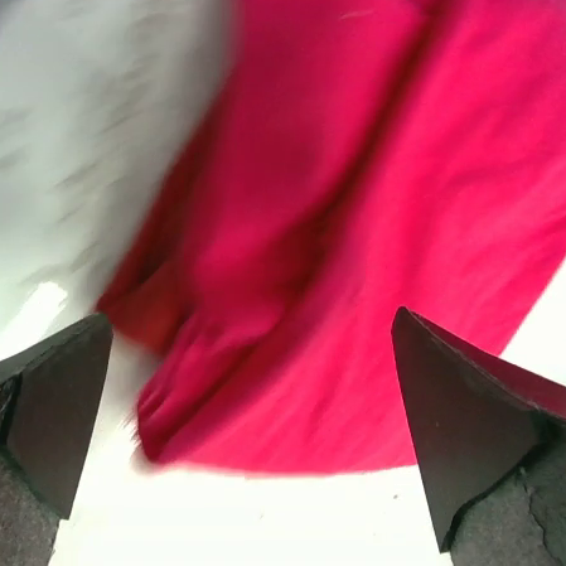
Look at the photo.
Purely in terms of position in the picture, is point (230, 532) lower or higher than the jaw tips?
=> lower
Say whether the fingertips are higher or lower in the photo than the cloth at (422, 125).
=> lower
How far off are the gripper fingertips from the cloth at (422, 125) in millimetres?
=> 113 mm
